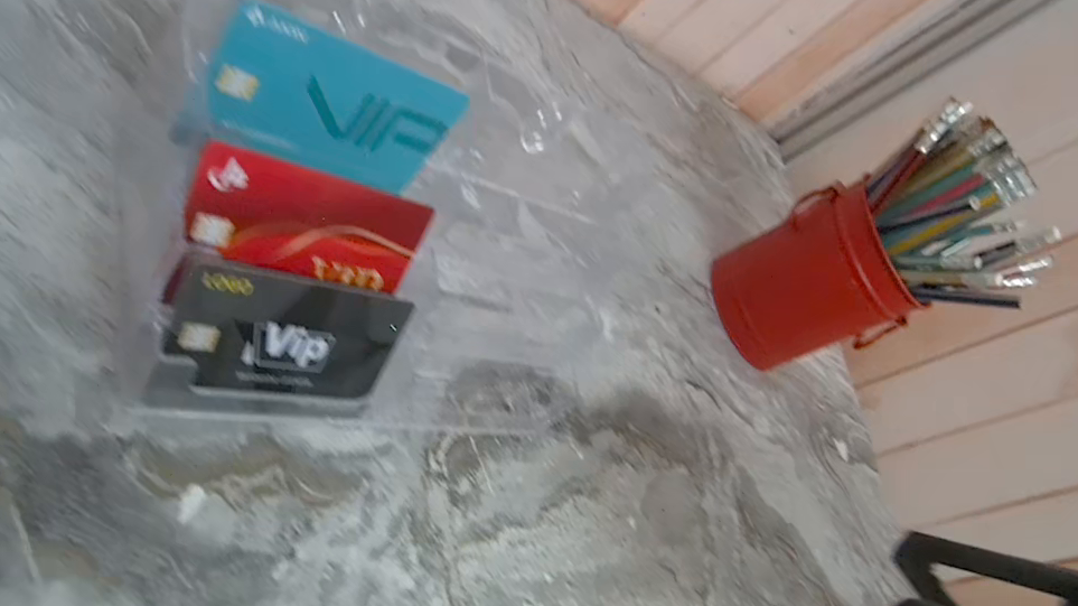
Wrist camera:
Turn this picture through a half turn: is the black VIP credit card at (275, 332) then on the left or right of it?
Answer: Right
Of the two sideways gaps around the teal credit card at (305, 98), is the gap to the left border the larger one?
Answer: No
